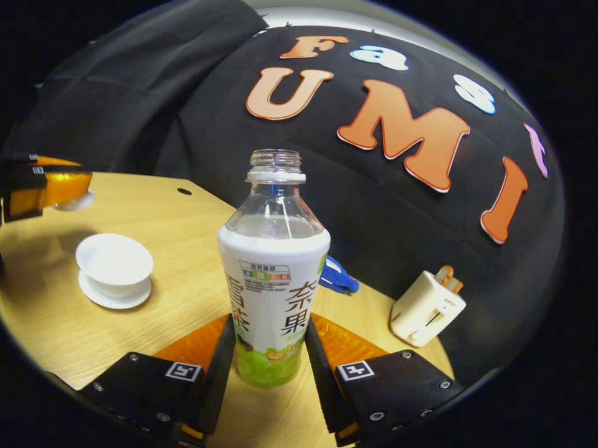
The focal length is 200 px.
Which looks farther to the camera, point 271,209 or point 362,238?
point 362,238

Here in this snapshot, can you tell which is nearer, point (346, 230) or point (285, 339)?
point (285, 339)

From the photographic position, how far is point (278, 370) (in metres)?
0.11

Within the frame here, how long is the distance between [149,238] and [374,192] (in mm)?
504

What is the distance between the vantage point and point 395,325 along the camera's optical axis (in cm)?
34.1

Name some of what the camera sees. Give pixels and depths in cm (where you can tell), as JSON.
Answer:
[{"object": "cream toaster", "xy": [426, 308], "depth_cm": 30.3}, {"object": "teacup", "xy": [115, 261]}, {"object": "lid", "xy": [76, 200]}]

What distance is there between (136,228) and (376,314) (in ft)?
1.85

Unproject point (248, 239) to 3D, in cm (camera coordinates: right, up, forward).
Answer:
(-2.2, -0.7, 8.3)

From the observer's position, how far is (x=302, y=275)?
90 mm

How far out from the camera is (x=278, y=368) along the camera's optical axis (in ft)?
0.37

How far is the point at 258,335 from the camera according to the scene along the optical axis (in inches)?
3.92

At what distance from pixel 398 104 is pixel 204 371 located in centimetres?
65.5

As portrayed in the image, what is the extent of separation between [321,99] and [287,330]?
610 mm

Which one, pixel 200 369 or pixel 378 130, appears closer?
pixel 200 369

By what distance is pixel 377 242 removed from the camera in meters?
0.48

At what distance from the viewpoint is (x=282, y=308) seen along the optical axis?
3.66 inches

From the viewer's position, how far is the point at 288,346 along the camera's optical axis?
0.11 m

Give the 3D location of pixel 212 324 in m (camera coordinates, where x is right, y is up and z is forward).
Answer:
(-0.057, -0.079, 0.112)
